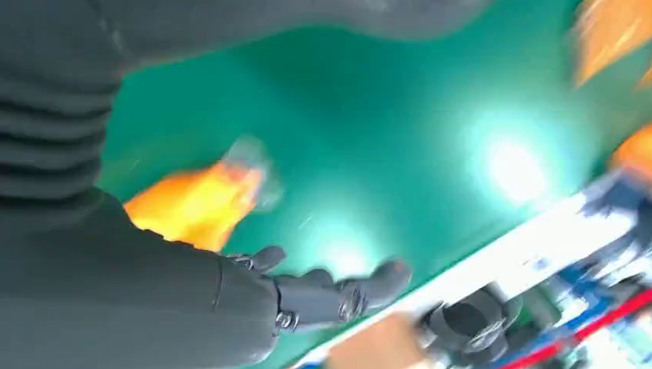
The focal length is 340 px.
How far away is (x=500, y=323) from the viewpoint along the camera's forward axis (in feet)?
2.532

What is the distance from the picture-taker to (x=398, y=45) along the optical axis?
29.7cm

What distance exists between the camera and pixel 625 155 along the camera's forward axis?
566 mm

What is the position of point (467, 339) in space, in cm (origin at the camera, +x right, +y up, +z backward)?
(32.6, -35.9, -76.4)

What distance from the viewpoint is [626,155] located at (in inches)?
22.18

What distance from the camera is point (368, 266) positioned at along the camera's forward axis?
1.820 ft

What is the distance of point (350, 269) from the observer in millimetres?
543

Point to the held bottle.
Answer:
(195, 202)

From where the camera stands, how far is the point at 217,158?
0.318 m

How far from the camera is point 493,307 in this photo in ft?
2.559
